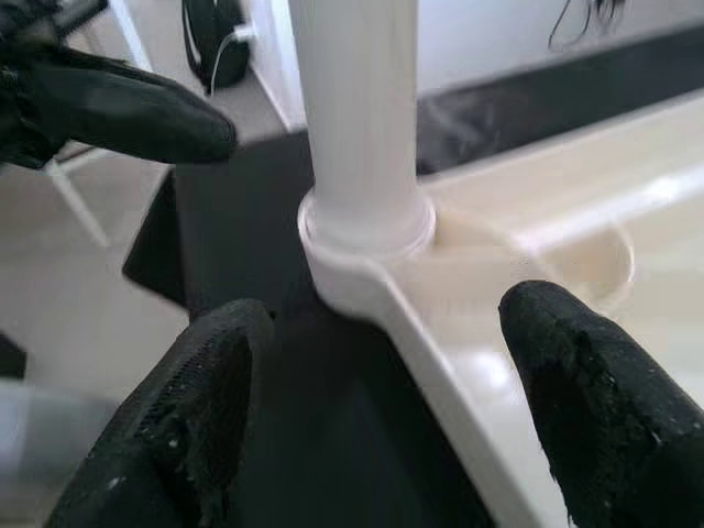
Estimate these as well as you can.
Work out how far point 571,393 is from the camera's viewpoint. 72 millimeters
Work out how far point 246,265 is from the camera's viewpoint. 235 millimeters
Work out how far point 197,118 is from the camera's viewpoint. 162 millimeters
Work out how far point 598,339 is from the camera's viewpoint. 71 millimeters
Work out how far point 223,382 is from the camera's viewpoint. 75 millimeters
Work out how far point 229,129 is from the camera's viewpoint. 171 millimeters
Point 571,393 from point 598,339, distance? 10 millimeters
